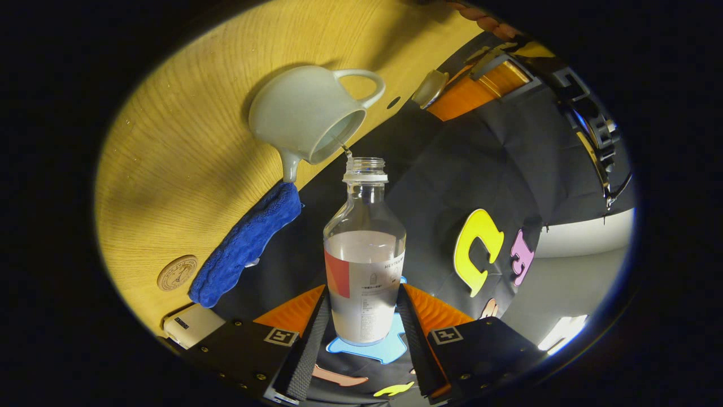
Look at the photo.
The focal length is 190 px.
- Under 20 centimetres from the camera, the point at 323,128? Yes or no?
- Yes.
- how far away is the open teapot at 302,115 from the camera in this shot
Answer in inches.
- 3 inches.
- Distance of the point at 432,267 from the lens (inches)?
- 19 inches.
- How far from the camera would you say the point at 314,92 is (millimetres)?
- 85 millimetres.
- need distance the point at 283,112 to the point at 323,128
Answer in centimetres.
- 3 centimetres.
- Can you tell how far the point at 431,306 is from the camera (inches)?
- 4 inches.
